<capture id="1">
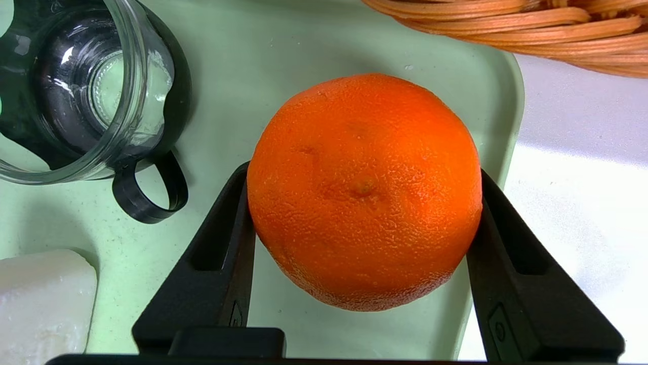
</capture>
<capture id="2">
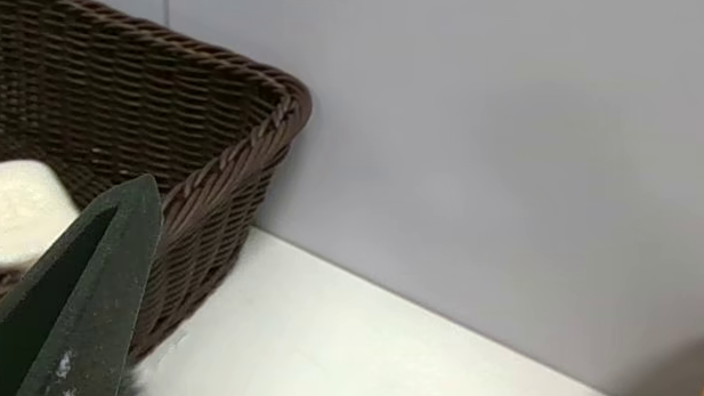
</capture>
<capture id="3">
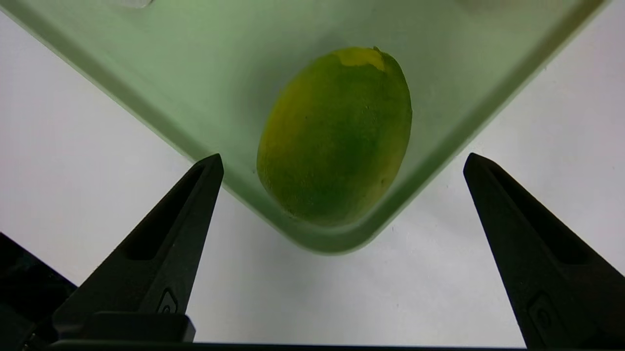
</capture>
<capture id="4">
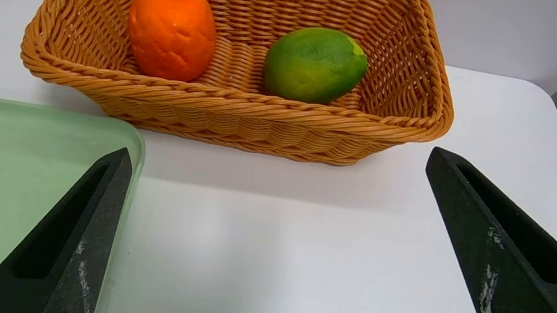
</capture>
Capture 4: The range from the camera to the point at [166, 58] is 12.2 in.
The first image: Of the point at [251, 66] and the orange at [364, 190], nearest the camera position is the orange at [364, 190].
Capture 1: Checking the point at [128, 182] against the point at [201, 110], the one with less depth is the point at [128, 182].
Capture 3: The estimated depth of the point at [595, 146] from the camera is 7.0 in.
